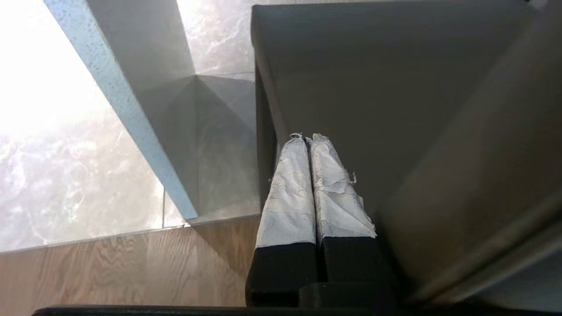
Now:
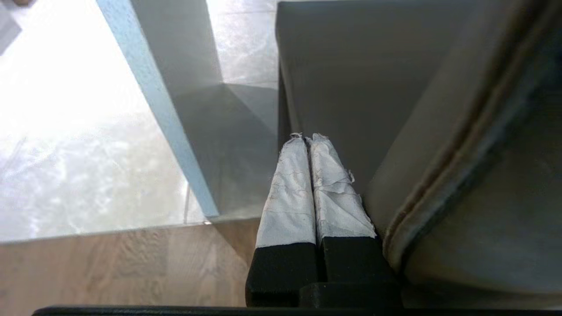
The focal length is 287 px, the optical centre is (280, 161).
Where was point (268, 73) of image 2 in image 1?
[242, 63]
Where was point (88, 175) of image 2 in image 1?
[52, 180]
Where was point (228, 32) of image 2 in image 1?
[197, 18]
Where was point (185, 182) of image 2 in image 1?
[159, 184]
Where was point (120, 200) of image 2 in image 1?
[91, 206]
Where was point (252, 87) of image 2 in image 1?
[226, 79]
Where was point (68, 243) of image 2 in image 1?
[35, 256]
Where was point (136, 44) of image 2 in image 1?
[101, 55]
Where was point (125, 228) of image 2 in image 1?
[99, 235]
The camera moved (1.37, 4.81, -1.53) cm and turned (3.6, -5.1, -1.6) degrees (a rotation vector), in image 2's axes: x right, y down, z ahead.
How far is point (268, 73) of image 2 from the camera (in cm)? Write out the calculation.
Match in image 1: (242, 63)
Lens distortion: small
Without the rotation = (242, 63) rotated by (-3.6, 5.1, 1.6) degrees = (271, 83)
Disparity in y = 83 − 73 = 10 px
Pixels from centre = 83 − 161 = -78 px
Depth = (focal length × move down − pixels from centre × move ahead) / disparity = (287 × 4.81 − (-78) × (-1.53)) / 10 = (1380.47 − 119.34) / 10 = 1261.13 / 10 = 126.1 cm
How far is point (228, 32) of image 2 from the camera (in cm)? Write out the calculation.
Match in image 1: (197, 18)
Lens distortion: small
Without the rotation = (197, 18) rotated by (-3.6, 5.1, 1.6) degrees = (230, 41)
Disparity in y = 41 − 32 = 9 px, too small to triangulate
Depth ≈ 143.9 cm
